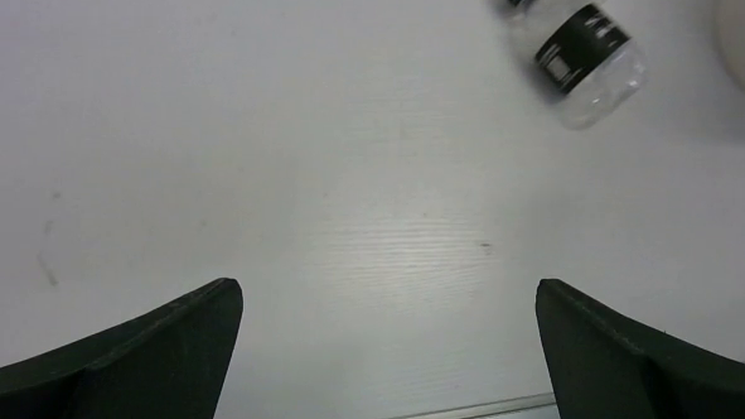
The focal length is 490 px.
The bottle near [593, 63] is located 30.2 centimetres from the end effector's fingertips.
Distance from the fingertips to the dark label near [589, 38]: 30.7 centimetres.
